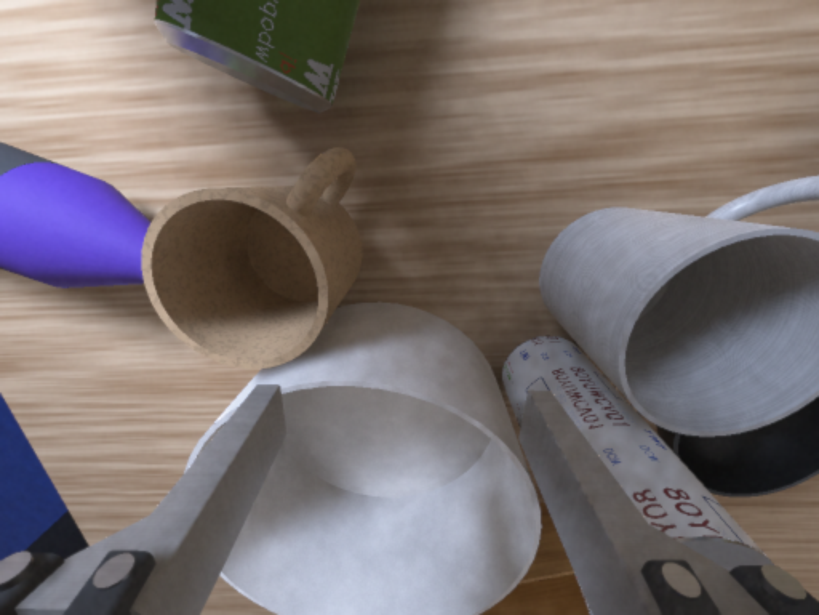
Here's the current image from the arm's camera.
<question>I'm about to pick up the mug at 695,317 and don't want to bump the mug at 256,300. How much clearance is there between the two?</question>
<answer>Approximately 10.4 cm.</answer>
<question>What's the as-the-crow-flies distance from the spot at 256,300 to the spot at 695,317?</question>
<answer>Approximately 23.2 cm.</answer>
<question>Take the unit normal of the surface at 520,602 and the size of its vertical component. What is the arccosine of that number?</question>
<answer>Approximately 90 degrees.</answer>
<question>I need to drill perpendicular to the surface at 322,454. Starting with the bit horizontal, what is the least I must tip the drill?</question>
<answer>Approximately 90 degrees.</answer>
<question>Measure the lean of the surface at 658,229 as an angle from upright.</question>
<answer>Approximately 1 degree.</answer>
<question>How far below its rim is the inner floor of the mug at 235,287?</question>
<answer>Approximately 7.2 cm.</answer>
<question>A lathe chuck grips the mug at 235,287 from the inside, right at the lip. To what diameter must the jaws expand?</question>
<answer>Approximately 6.5 cm.</answer>
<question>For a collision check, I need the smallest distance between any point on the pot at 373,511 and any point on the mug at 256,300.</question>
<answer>Approximately 0.4 cm.</answer>
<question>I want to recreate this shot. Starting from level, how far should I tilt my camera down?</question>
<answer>Approximately 69 degrees.</answer>
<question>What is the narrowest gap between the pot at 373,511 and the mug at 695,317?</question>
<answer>Approximately 4.8 cm.</answer>
